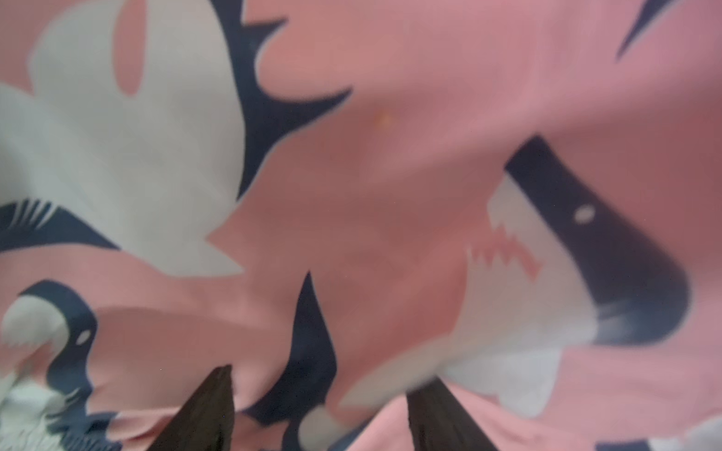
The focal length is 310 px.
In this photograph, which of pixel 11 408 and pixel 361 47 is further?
pixel 11 408

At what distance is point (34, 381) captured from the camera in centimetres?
11.3

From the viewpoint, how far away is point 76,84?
0.086 metres

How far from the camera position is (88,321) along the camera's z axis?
110 mm

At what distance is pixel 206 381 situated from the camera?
0.082 m

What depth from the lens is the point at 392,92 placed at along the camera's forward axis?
9.1 cm

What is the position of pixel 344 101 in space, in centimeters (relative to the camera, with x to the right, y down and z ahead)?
(-0.5, -3.6, 9.3)

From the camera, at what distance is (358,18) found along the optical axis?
84 mm

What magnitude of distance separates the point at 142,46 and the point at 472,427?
0.129m

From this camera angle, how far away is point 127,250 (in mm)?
104

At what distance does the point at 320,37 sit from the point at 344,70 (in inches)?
0.43

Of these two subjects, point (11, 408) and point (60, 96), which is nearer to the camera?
point (60, 96)

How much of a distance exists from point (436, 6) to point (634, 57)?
0.052m

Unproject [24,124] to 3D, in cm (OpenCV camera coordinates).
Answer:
(-10.9, -3.0, 8.6)

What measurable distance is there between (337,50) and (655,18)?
0.258 feet

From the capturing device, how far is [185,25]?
0.083m

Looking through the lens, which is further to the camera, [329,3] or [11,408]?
[11,408]

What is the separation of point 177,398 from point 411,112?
132 mm

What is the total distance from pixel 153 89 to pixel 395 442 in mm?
145

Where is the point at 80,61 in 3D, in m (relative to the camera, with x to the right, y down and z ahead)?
(-0.087, -0.048, 0.083)

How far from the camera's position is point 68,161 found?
9.3cm
